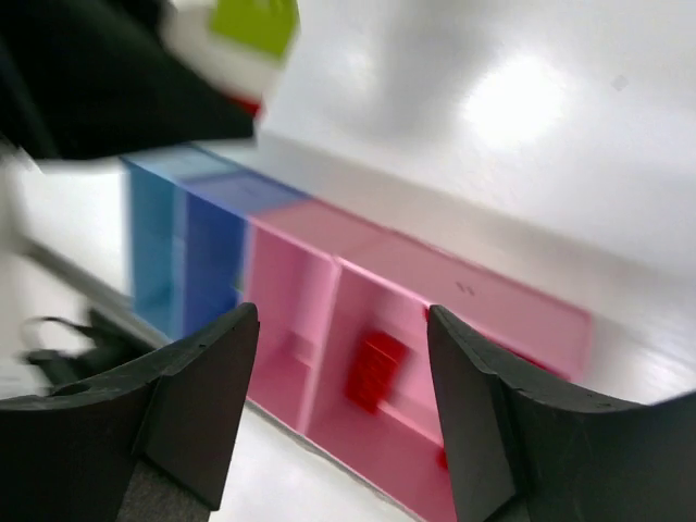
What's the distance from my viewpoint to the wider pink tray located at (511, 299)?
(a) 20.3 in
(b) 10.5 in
b
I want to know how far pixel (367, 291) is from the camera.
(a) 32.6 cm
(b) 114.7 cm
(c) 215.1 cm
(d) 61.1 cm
a
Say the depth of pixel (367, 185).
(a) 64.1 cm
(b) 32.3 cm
b
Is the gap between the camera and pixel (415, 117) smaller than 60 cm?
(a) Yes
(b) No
a
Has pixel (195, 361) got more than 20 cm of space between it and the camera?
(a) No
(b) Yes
a
